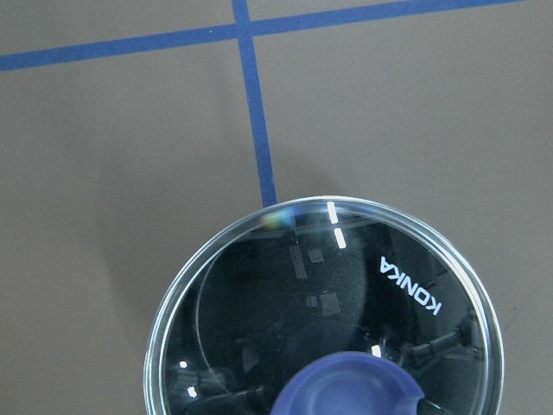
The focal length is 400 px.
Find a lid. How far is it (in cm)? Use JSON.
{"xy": [227, 341], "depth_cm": 24.6}
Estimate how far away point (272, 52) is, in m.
0.272
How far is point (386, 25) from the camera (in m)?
0.275
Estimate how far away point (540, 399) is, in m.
0.297
